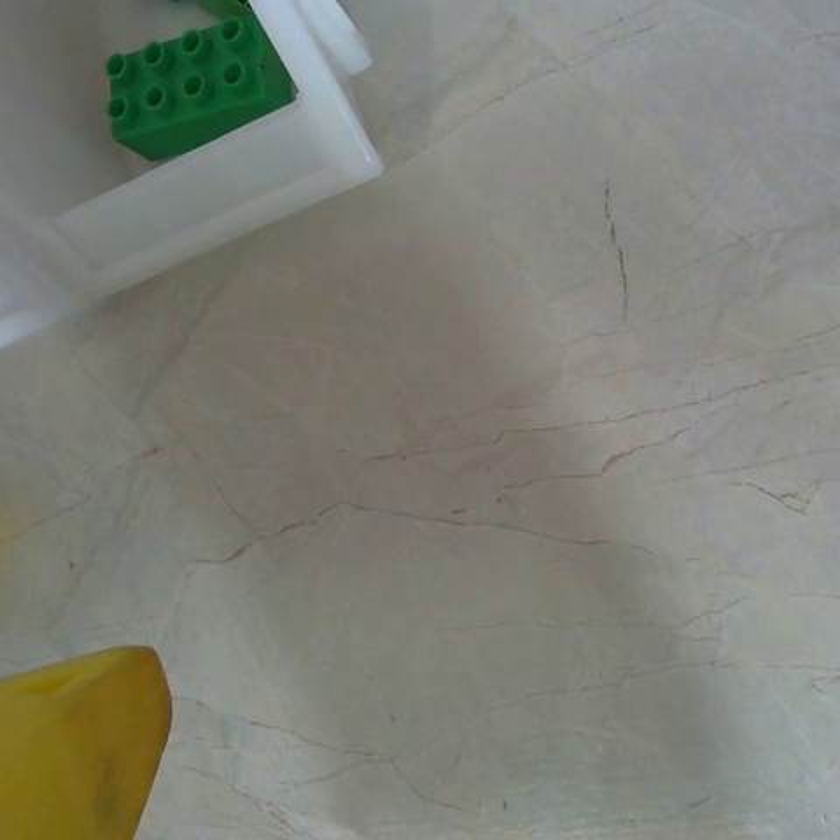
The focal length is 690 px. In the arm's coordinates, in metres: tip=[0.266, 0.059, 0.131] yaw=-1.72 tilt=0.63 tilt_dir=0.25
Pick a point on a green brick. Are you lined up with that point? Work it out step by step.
Green brick: at (196, 79)
Going straight down, the gripper lands at: (613, 581)
Offset right in the image: about -0.135 m
Offset up in the image: about 0.172 m
Image right, in the arm's axes = (cos(yaw), sin(yaw)) = (cos(-1.72), sin(-1.72)) = (-0.149, -0.989)
Image up, in the arm's axes = (-sin(yaw), cos(yaw)) = (0.989, -0.149)
Move = offset right * image right + offset up * image up = -0.135 * (-0.149, -0.989) + 0.172 * (0.989, -0.149) = (0.190, 0.108) m
New position = tip + move = (0.266, 0.059) + (0.190, 0.108) = (0.456, 0.167) m
Distance to move = sqrt(0.190^2 + 0.108^2) = 0.219 m
Lined up (within 0.02 m)? 0.219 >= 0.02, so no
